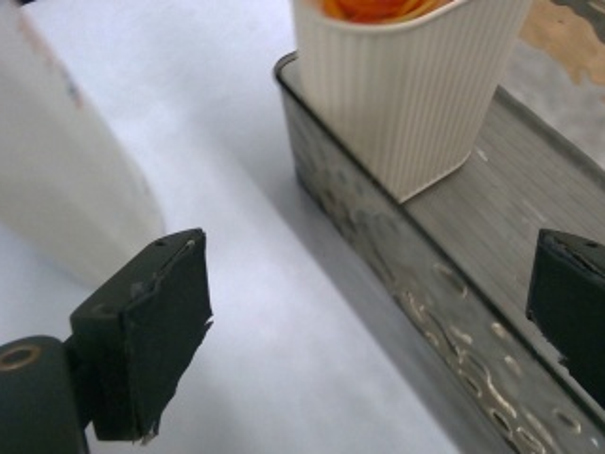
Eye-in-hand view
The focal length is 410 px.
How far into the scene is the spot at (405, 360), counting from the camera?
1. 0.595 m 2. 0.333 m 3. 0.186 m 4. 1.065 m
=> 3. 0.186 m
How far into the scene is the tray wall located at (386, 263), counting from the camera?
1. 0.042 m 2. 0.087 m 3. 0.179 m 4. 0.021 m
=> 3. 0.179 m
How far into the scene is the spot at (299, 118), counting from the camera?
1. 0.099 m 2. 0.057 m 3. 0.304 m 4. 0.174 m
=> 4. 0.174 m
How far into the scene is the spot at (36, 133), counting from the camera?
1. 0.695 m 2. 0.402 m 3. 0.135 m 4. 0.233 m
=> 3. 0.135 m
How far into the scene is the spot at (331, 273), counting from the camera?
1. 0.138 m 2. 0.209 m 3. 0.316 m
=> 2. 0.209 m
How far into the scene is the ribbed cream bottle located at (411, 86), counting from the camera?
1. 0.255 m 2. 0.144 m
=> 2. 0.144 m
